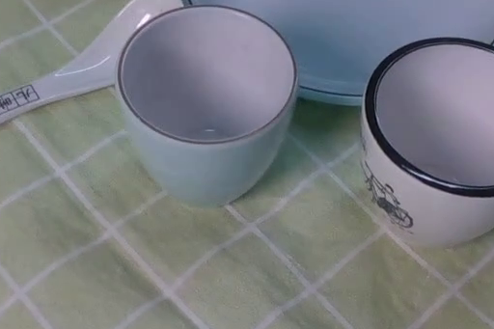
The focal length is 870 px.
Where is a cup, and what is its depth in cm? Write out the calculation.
Location: (205, 63)
Edges: (206, 6), (206, 205)
Apparent span = 205 - 6 = 199 px
True span ≈ 8.7 cm
Depth = focal length · true span / apparent span = 870 · 8.7 / 199 = 38.0 cm
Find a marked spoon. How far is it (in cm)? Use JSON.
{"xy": [90, 70], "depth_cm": 42.9}
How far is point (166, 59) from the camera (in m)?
0.37
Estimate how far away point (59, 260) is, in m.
0.38
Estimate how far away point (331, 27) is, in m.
0.46
